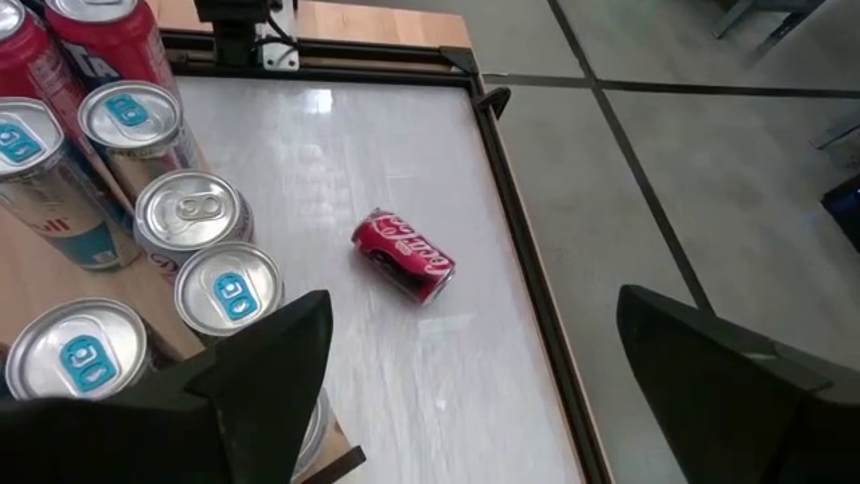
camera depth of the red can seen at (395, 248) (mm): 500
depth at the silver can seen at (129, 113) (mm): 254
the red can seen at (395, 248) grasp width (mm): 62
object length the red can seen at (395, 248) (mm): 120
